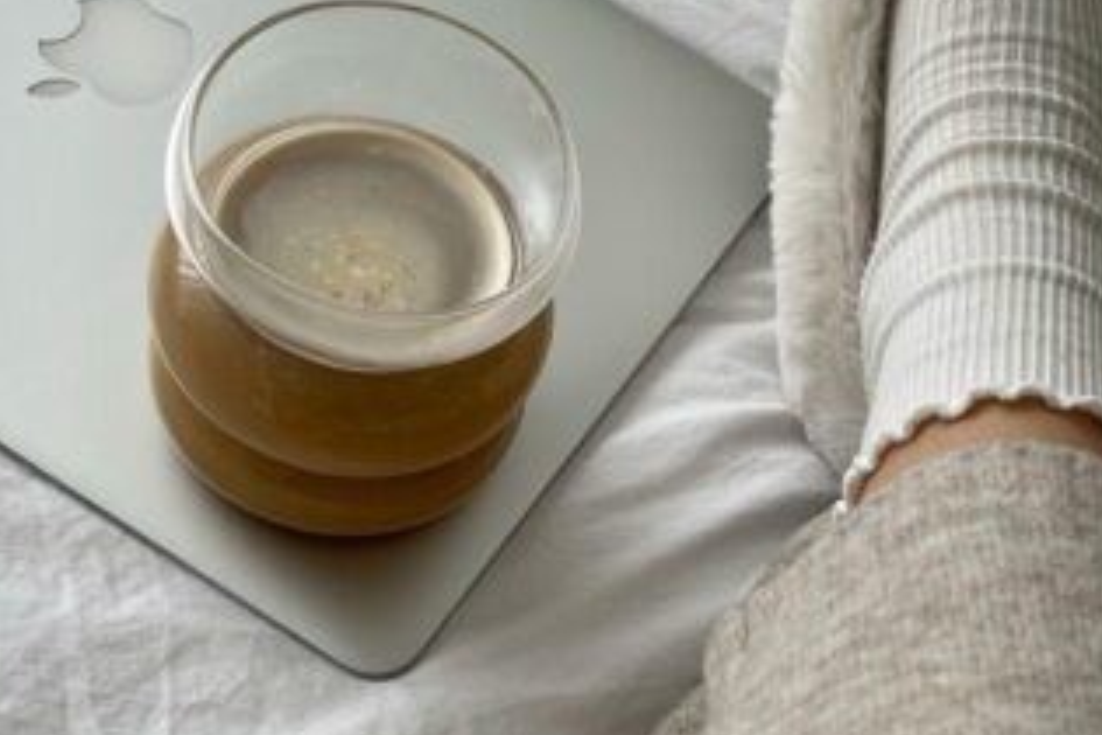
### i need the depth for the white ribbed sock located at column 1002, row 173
854 millimeters.

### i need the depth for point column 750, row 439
853 millimeters.

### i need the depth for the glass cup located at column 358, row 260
773 millimeters.

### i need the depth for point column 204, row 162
768 millimeters.

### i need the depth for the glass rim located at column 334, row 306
736 millimeters.

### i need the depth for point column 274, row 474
780 millimeters.

